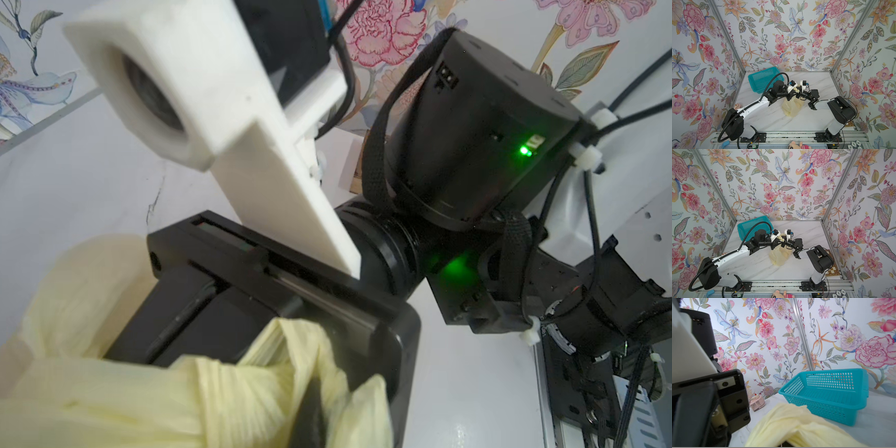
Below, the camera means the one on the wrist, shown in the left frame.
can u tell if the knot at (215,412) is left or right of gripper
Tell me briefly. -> My answer: left.
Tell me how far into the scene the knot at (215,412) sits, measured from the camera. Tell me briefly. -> The knot at (215,412) sits about 79 mm away.
